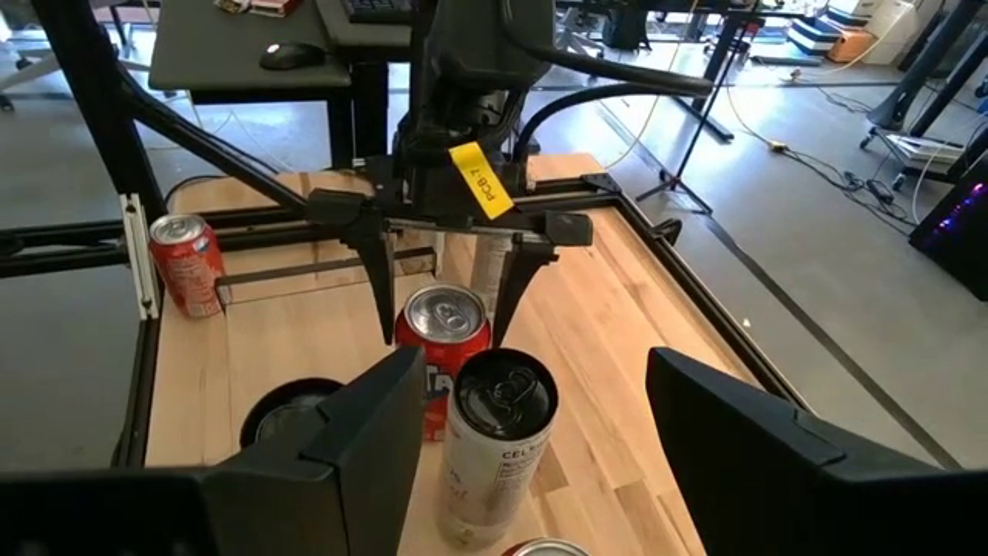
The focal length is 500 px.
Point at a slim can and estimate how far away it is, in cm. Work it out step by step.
Pixel: (505, 394)
Edge pixels: (446, 436), (536, 463)
Apparent size = sqrt((536 - 446)**2 + (463 - 436)**2) = 94 px
Physical size ~ 4.9 cm
Distance = focal length * physical size / apparent size = 500 * 4.9 / 94 = 26.1 cm
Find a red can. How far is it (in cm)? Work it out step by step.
Pixel: (187, 255)
Edge pixels: (175, 216), (203, 315)
Apparent size = sqrt((203 - 175)**2 + (315 - 216)**2) = 103 px
Physical size ~ 12.4 cm
Distance = focal length * physical size / apparent size = 500 * 12.4 / 103 = 60.2 cm
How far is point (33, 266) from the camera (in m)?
0.627
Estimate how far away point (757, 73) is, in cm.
433.8
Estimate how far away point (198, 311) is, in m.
0.606
